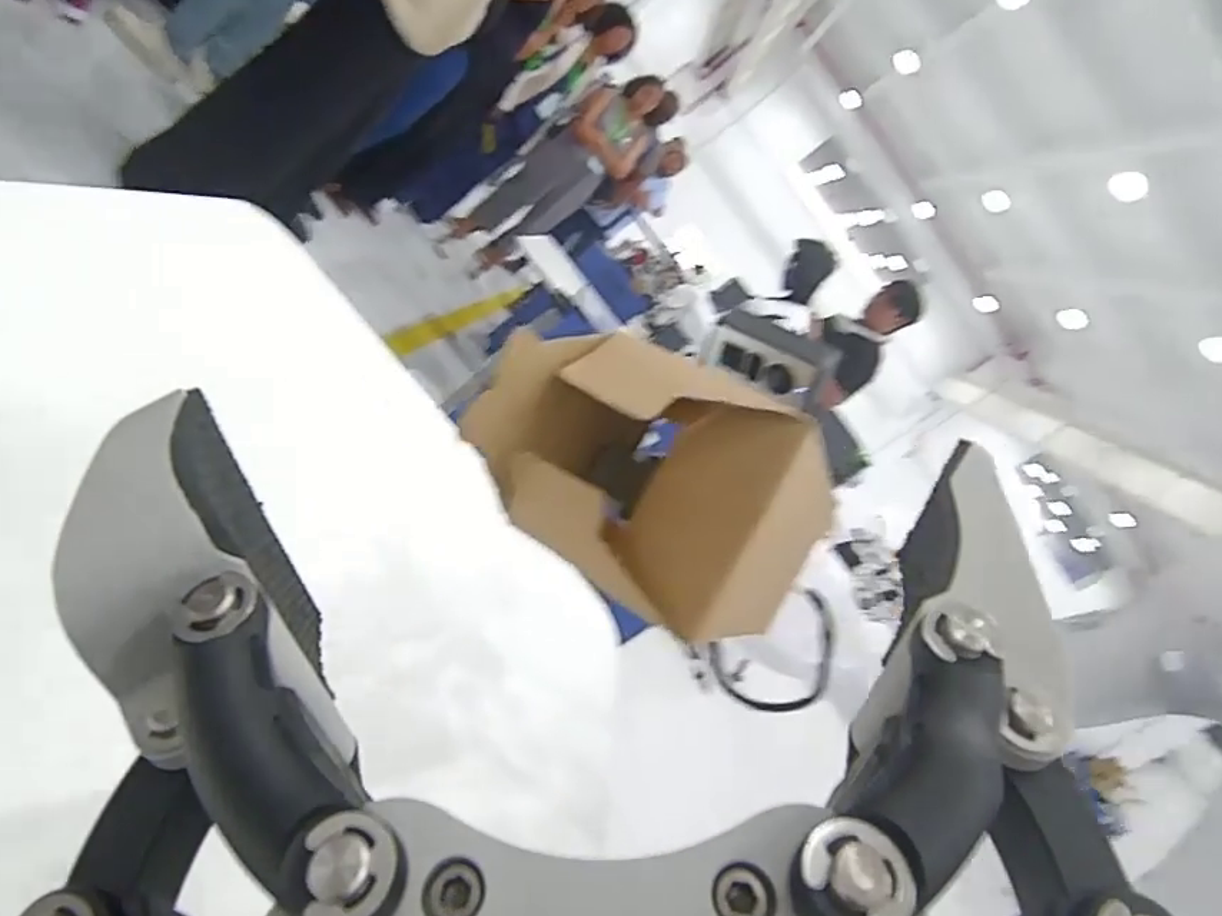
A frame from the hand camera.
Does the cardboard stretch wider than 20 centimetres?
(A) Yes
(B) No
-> (B) No
